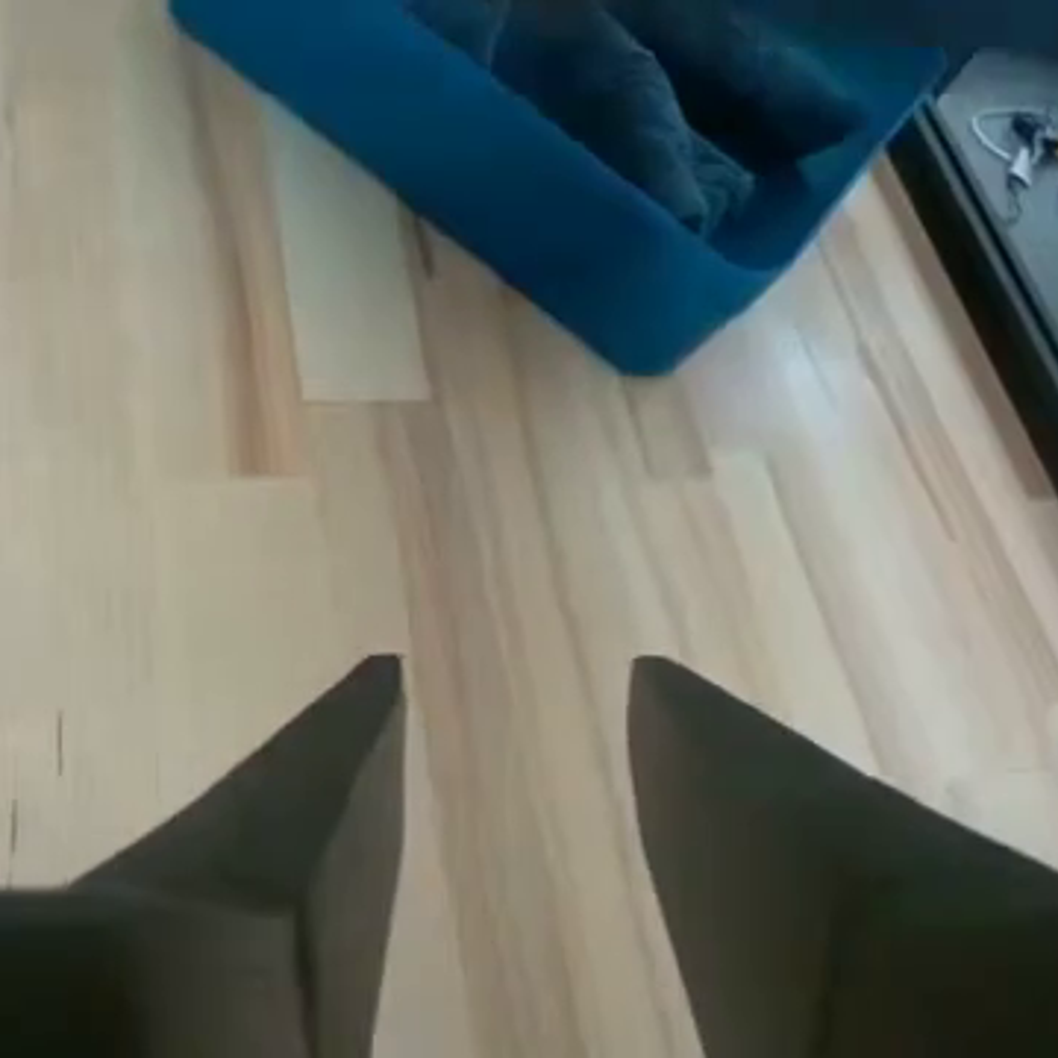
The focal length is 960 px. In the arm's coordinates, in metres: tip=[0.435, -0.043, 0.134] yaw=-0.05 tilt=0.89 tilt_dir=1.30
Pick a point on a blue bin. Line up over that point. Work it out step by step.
Blue bin: at (533, 177)
Spot straight below the gripper: (323, 892)
Gap right in the picture ~ 0.044 m
Gap up in the picture ~ 0.201 m
Picture right, in the arm's axes = (cos(yaw), sin(yaw)) = (cos(-0.05), sin(-0.05)) = (0.999, -0.050)
Picture up, in the arm's axes = (-sin(yaw), cos(yaw)) = (0.050, 0.999)
Move = gap right * picture right + gap up * picture up = 0.044 * (0.999, -0.050) + 0.201 * (0.050, 0.999) = (0.054, 0.199) m
Goal = tip + move = (0.435, -0.043) + (0.054, 0.199) = (0.489, 0.156) m
Length of the move = sqrt(0.054**2 + 0.199**2) = 0.206 m
Lined up to begin with (within 0.02 m)? 0.206 >= 0.02, so no
